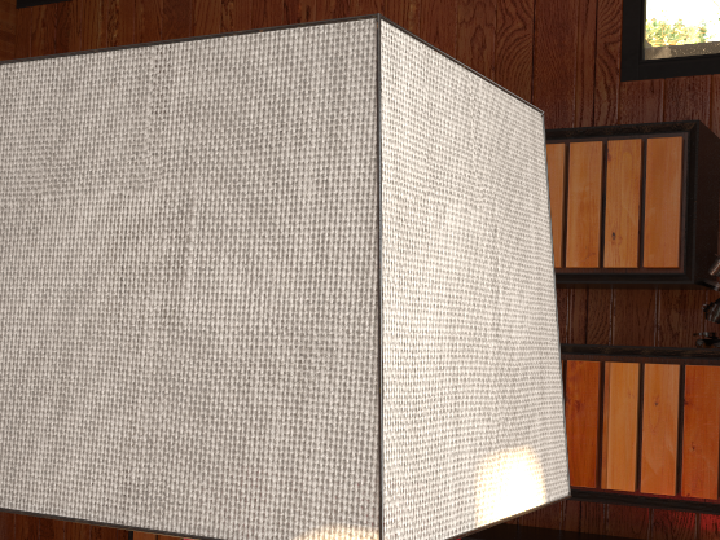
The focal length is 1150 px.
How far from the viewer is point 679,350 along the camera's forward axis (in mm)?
2793

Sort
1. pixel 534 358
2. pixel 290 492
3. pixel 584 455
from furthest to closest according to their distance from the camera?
pixel 584 455 → pixel 534 358 → pixel 290 492

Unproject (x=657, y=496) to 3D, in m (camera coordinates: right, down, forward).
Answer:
(0.71, 0.55, 2.80)

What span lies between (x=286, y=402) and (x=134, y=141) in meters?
0.18

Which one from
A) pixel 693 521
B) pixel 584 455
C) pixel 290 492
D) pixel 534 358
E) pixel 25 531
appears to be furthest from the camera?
pixel 25 531

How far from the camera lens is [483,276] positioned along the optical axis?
2.31 feet

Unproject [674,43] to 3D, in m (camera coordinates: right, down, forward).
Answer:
(0.83, -0.60, 3.17)

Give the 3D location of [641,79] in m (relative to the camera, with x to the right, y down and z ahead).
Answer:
(0.75, -0.51, 3.19)

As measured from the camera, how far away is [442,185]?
0.65m

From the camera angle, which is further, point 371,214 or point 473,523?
point 473,523

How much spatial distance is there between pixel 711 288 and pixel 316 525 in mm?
2423

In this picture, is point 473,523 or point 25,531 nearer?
point 473,523

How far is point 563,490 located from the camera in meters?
0.82

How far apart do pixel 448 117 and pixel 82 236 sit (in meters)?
0.22

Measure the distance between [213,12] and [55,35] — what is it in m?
0.68

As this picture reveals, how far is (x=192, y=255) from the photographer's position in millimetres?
624

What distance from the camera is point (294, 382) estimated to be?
0.58m

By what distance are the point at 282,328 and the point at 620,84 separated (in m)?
2.77

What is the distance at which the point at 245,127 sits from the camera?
0.62 m

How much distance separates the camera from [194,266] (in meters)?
0.62

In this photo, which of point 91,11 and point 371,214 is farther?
point 91,11

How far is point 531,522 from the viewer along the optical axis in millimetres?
3227

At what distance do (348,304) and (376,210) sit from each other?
0.05 meters
